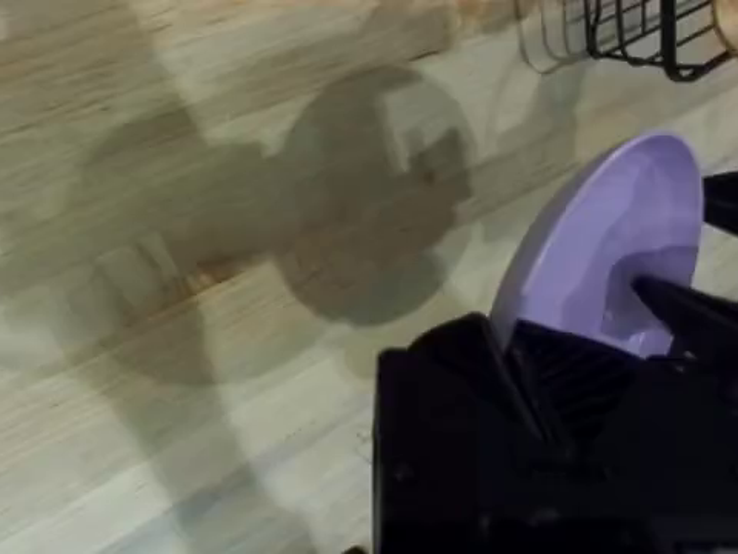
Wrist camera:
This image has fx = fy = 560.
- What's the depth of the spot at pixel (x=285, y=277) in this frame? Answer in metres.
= 0.381
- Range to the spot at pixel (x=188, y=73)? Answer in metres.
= 0.309
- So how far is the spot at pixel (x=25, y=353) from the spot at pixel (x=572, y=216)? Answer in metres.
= 0.290
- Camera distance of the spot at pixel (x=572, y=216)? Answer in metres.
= 0.219
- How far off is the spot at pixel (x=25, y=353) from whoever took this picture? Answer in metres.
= 0.306
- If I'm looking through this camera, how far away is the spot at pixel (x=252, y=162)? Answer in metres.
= 0.344
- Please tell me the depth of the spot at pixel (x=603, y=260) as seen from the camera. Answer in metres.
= 0.236
